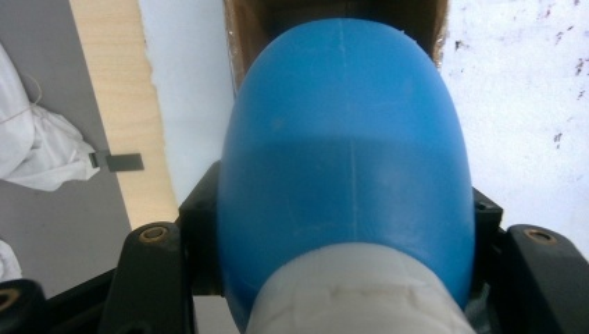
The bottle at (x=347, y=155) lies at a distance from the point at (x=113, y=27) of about 346 millimeters.
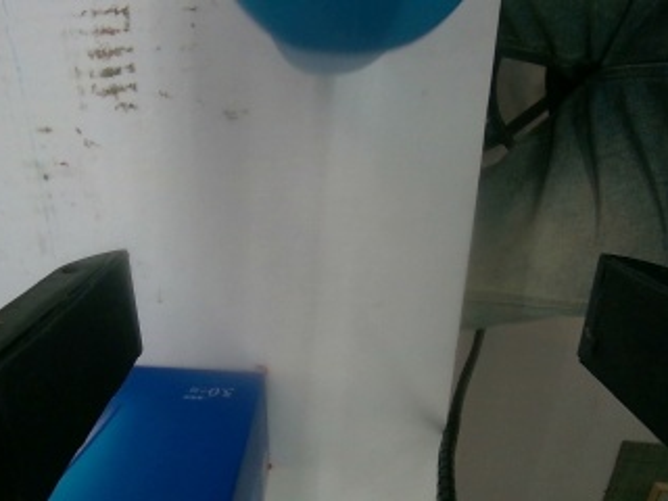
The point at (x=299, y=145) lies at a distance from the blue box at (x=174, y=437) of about 202 millimeters.
